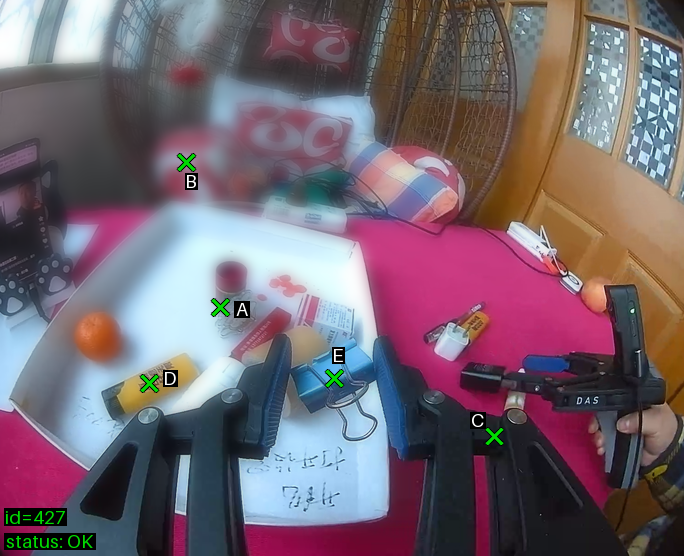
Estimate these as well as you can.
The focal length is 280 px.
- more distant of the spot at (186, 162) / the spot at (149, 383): The spot at (186, 162).
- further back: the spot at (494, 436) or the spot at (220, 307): The spot at (220, 307).
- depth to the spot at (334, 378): 0.107 m.
